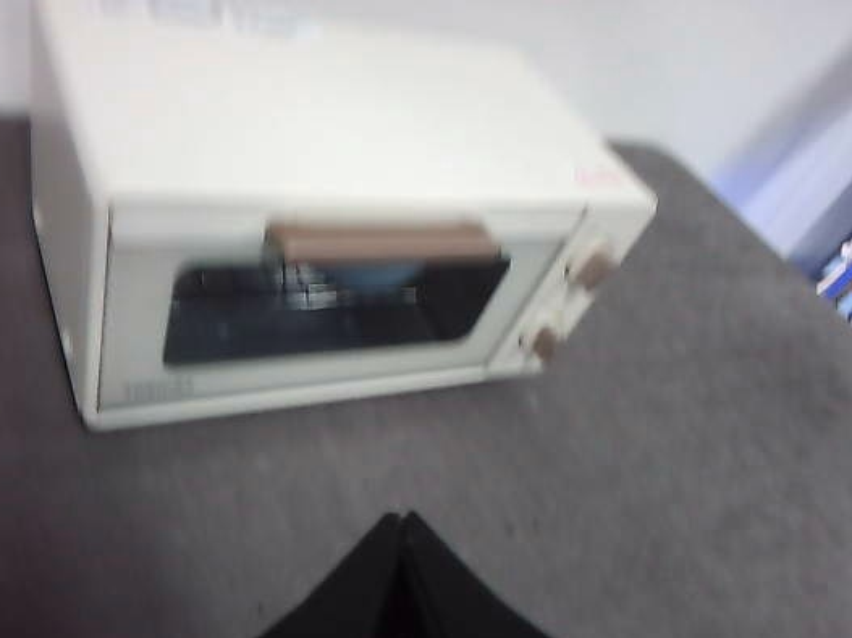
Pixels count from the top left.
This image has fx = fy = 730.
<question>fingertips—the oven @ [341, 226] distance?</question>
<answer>29.1 cm</answer>
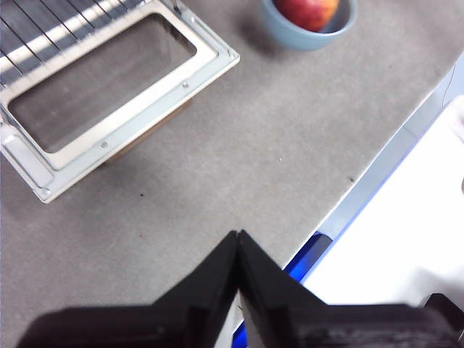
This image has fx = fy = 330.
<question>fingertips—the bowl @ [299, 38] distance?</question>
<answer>37.1 cm</answer>
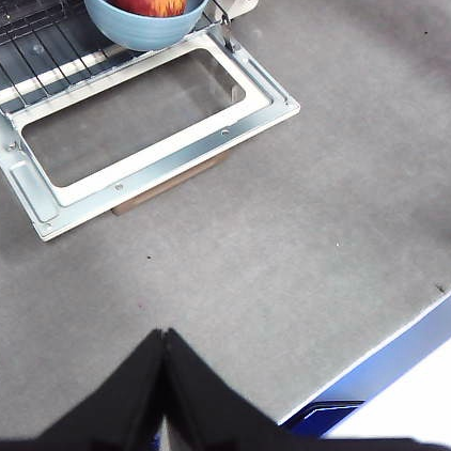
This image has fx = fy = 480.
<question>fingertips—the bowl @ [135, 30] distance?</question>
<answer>39.7 cm</answer>
